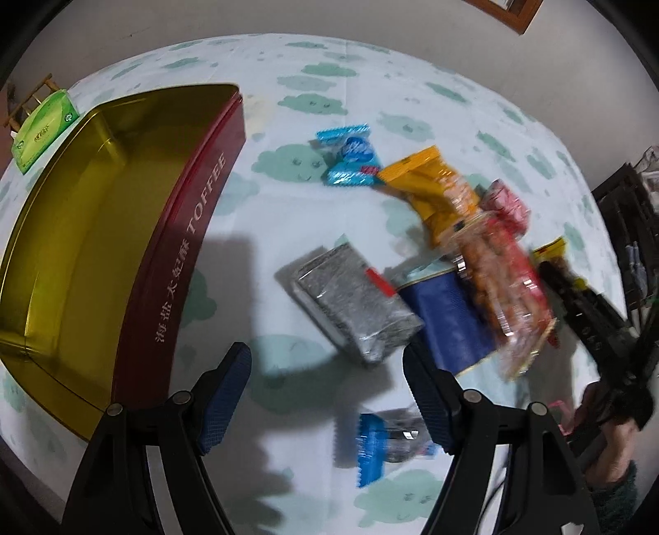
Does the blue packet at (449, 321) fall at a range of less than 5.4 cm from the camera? no
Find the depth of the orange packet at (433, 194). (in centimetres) approximately 15.6 cm
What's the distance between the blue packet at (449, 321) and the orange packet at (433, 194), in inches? approximately 3.4 in
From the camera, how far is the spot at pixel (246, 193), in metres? approximately 0.162 m
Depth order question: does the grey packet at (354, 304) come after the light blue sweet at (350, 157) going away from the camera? no
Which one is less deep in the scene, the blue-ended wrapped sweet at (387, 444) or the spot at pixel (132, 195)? the blue-ended wrapped sweet at (387, 444)
